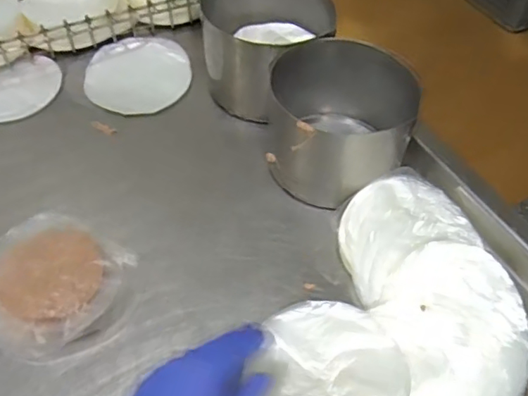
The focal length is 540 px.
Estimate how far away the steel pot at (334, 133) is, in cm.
55.2
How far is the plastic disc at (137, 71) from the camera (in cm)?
66.0
